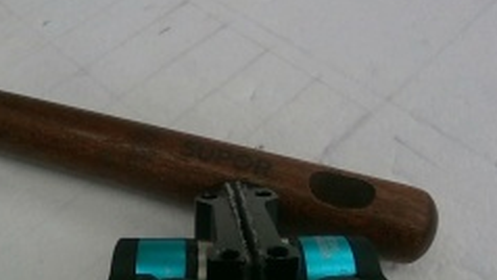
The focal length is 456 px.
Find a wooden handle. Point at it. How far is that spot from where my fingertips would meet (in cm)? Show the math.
Where the fingertips would meet: at (221, 230), depth ≈ 11.2 cm
Wooden handle: at (161, 157), depth ≈ 10.0 cm
Ahead = object depth − fingertip depth = 10.0 − 11.2 = -1.2 cm
Right of the fingertips ≈ -1.4 cm
Down from the fingertips ≈ -1.7 cm
Straight-line distance = √(ahead² + right² + down²) = √((-1.2)² + (-1.4)² + (-1.7)²) = 2.5 cm
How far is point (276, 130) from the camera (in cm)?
13.2
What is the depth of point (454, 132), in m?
0.13
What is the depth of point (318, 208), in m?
0.09
